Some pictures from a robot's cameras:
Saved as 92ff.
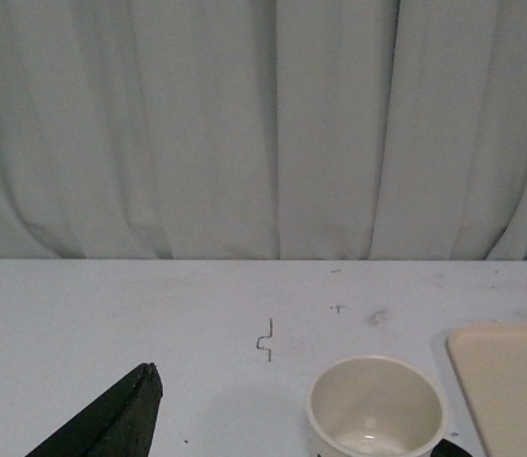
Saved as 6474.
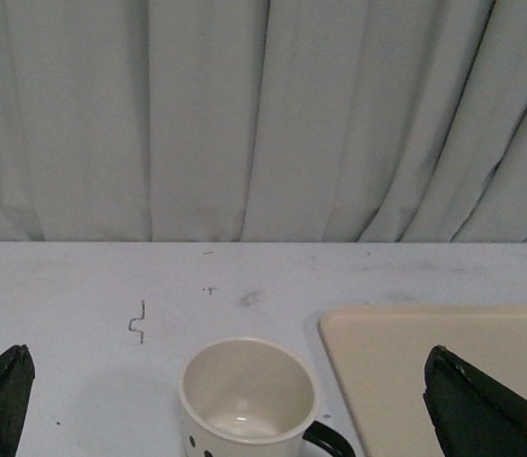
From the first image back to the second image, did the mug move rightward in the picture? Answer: no
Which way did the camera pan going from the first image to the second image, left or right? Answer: right
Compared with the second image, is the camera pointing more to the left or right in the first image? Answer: left
